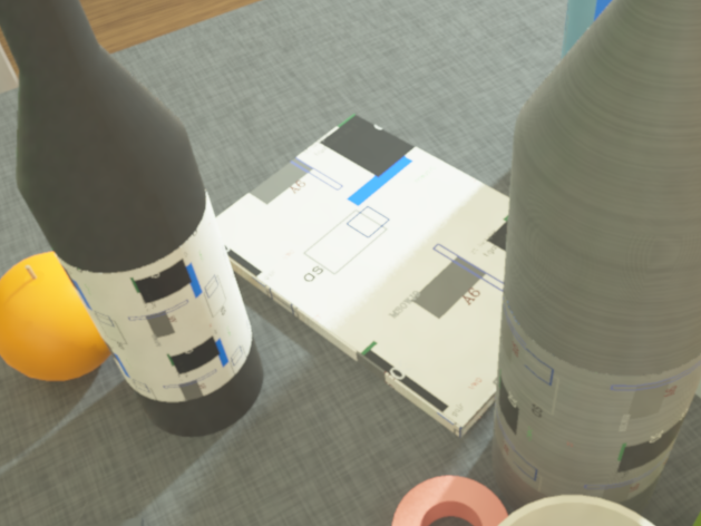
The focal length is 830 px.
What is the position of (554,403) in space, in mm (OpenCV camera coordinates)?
(84, 58, 337)

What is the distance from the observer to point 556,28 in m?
0.709

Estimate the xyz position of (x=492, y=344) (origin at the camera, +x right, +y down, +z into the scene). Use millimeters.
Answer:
(85, 49, 492)

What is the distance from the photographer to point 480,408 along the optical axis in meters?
0.474

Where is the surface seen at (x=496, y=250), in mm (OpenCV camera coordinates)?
(95, -8, 540)

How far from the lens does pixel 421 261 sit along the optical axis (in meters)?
0.540

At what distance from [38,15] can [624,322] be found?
0.764 ft

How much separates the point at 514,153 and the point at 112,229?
0.172 meters

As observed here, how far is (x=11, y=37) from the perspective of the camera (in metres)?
0.308

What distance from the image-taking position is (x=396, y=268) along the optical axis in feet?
1.766

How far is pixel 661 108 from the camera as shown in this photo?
0.234 m

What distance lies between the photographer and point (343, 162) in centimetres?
60.9

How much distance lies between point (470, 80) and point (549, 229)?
16.83 inches

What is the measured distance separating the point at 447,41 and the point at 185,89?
22.6 cm

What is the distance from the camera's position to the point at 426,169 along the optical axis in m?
0.595

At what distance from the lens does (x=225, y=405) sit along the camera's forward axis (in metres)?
0.471
